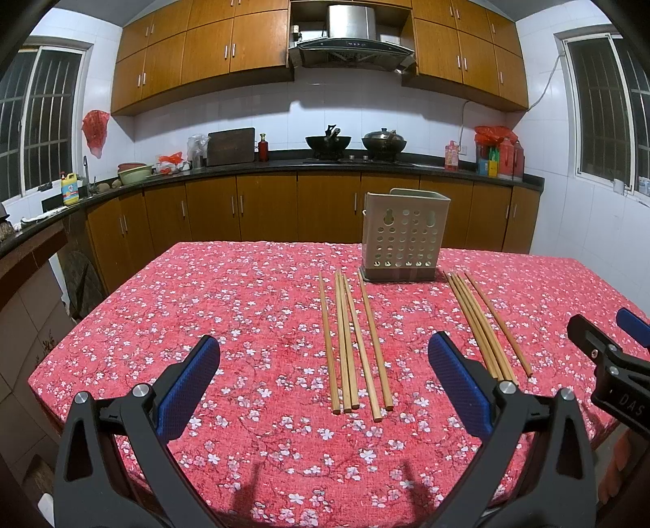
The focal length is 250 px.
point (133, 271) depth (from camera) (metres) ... 1.35
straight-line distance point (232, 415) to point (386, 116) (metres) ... 2.12
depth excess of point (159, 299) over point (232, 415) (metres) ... 0.15
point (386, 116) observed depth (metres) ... 1.73
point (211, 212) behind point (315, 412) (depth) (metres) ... 1.29
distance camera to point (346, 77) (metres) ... 1.60
